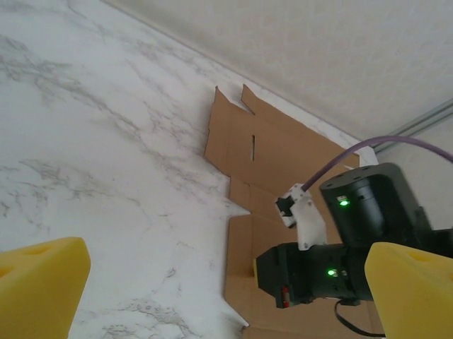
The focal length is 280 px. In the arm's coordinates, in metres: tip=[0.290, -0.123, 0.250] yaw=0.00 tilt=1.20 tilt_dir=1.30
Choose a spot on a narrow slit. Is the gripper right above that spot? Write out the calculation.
Narrow slit: at (253, 147)
Where the gripper would land: (83, 316)
Gap right in the picture ~ 0.217 m
Gap up in the picture ~ 0.298 m
Picture right, in the arm's axes = (cos(yaw), sin(yaw)) = (cos(0.00), sin(0.00)) = (1.000, 0.000)
Picture up, in the arm's axes = (-sin(yaw), cos(yaw)) = (0.000, 1.000)
Move = gap right * picture right + gap up * picture up = 0.217 * (1.000, 0.000) + 0.298 * (0.000, 1.000) = (0.217, 0.298) m
New position = tip + move = (0.290, -0.123) + (0.217, 0.298) = (0.507, 0.175) m
Length of the move = sqrt(0.217**2 + 0.298**2) = 0.369 m
Lined up (within 0.02 m)? 0.369 >= 0.02, so no
